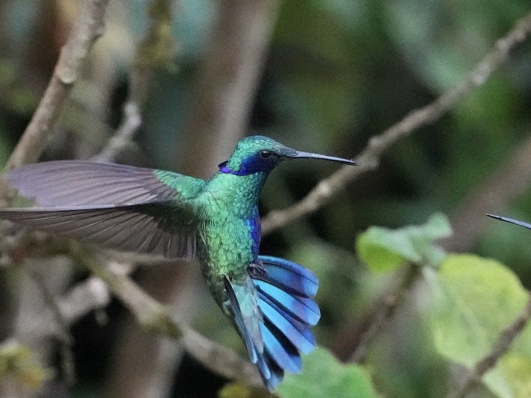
### Along the viewing direction, how far away is the hummingbird with fanned blue tail at (190, 237) (centimeters)?
55.6 cm

### What is the length of the hummingbird with fanned blue tail at (190, 237) at its widest or tallest, whichever is longer (centimeters)?
11.6 cm

